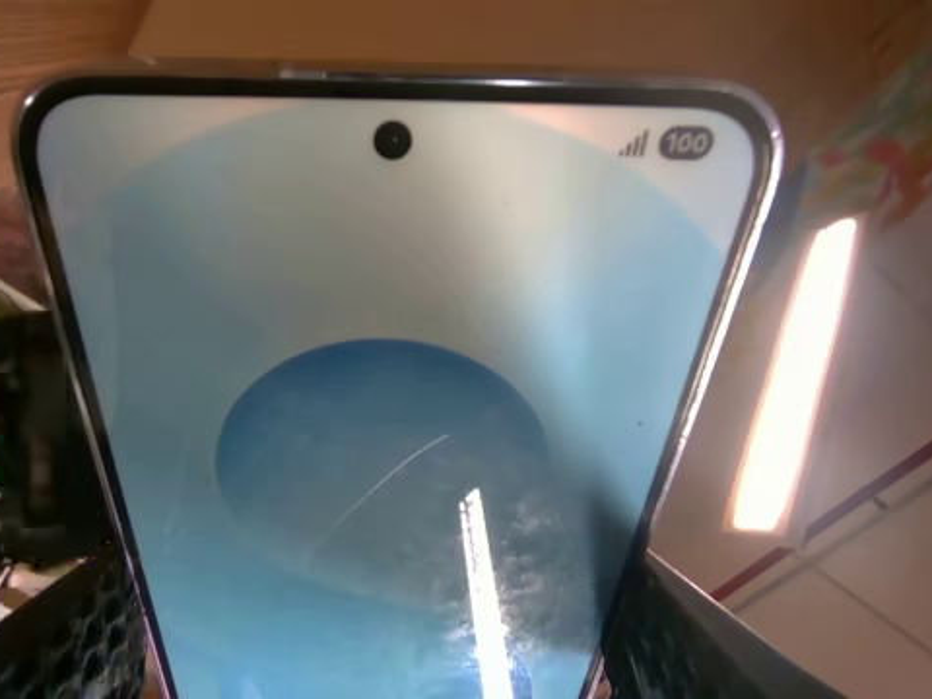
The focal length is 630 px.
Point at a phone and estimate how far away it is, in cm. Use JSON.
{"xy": [397, 272], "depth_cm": 6.7}
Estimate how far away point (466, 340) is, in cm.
7.1
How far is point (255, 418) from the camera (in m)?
0.076
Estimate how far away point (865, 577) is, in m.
1.608
